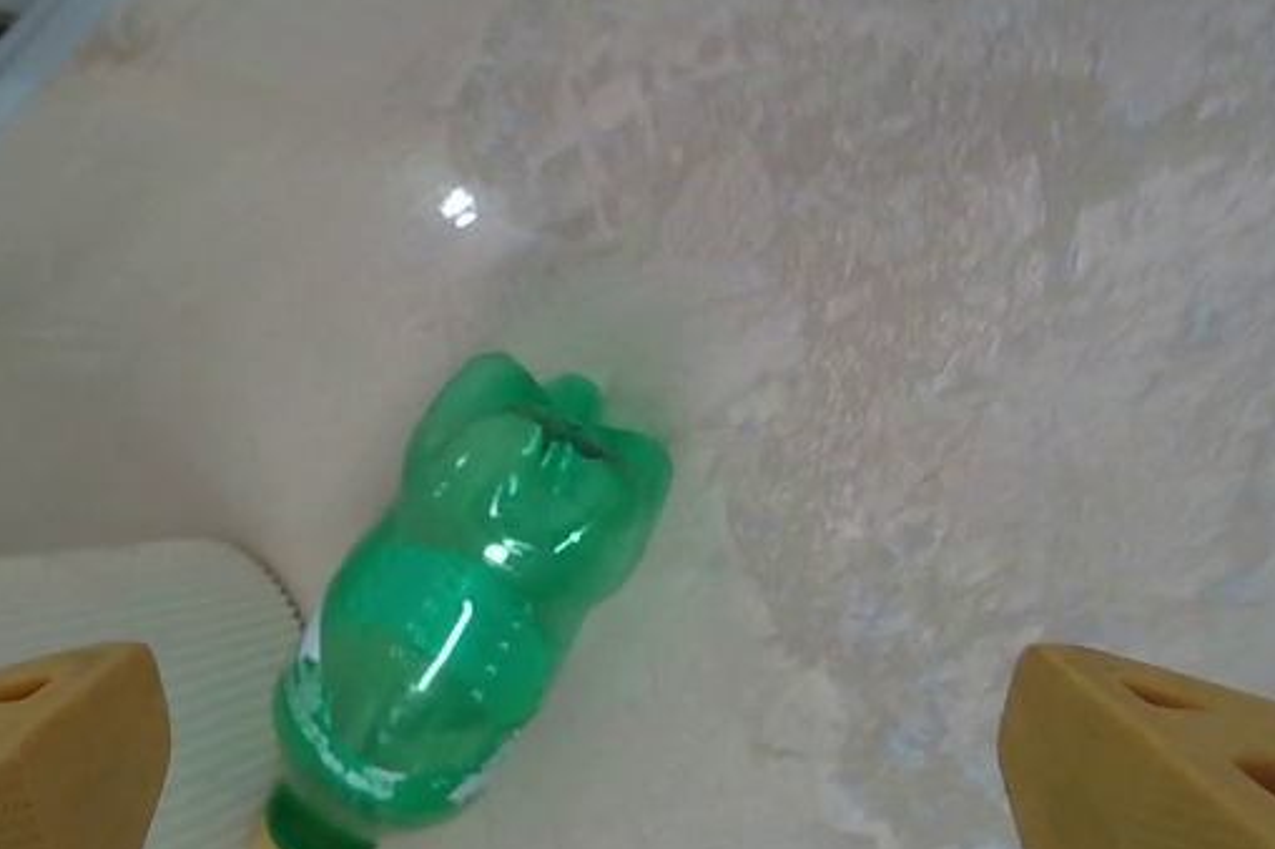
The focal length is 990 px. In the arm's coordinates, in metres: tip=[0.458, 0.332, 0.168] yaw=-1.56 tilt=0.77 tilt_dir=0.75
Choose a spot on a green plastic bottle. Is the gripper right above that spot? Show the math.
Green plastic bottle: pixel (523, 516)
Where the gripper would land: (956, 532)
Offset right in the image ≈ -0.080 m
Offset up in the image ≈ 0.004 m
Image right, in the arm's axes = (cos(yaw), sin(yaw)) = (cos(-1.56), sin(-1.56)) = (0.011, -1.000)
Image up, in the arm's axes = (-sin(yaw), cos(yaw)) = (1.000, 0.011)
Move = offset right × image right + offset up × image up = -0.080 × (0.011, -1.000) + 0.004 × (1.000, 0.011) = (0.003, 0.080) m
New position = tip + move = (0.458, 0.332) + (0.003, 0.080) = (0.461, 0.412) m
Distance to move = √(0.003² + 0.080²) = 0.080 m
Lined up (within 0.02 m)? 0.080 ≥ 0.02, so no
